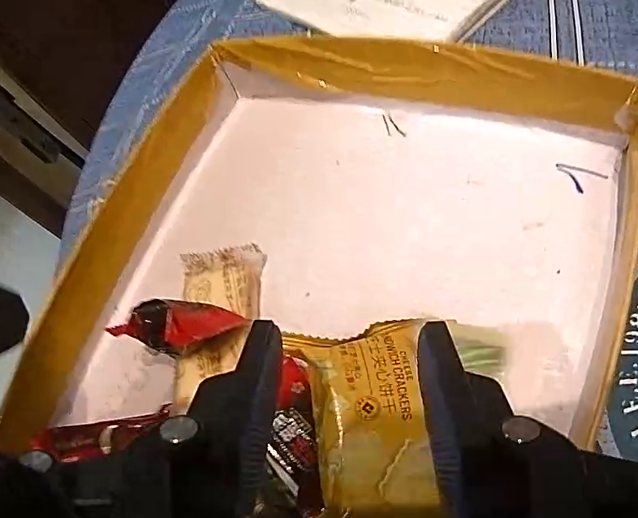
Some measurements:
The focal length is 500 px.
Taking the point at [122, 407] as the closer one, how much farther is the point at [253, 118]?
5.3 cm
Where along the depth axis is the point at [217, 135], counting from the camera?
28.1 cm
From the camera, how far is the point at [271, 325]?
11.7 cm
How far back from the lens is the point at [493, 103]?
21.0 cm
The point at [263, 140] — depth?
26.7 cm
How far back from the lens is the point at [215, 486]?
7.3 cm
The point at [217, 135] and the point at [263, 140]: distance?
3.3 cm
